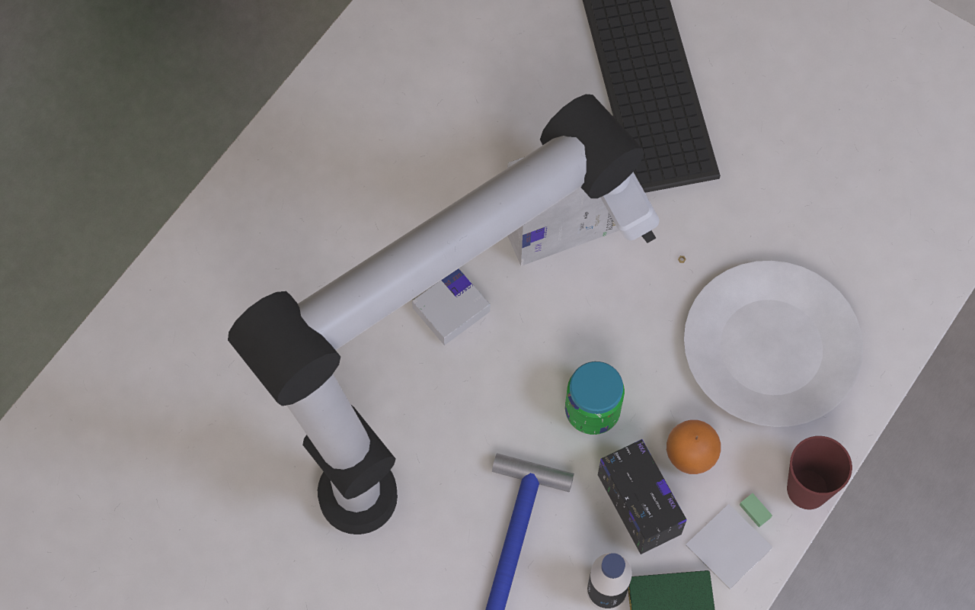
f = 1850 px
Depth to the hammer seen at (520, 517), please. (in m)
2.51
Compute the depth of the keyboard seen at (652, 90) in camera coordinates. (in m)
2.78
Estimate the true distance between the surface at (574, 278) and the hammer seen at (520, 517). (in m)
0.37
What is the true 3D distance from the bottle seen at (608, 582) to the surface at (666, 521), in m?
0.13
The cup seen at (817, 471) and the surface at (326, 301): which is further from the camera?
cup seen at (817, 471)
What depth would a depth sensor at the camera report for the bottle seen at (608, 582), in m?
2.38
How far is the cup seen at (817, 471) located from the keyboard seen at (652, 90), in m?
0.63
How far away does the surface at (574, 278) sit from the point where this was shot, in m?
2.67
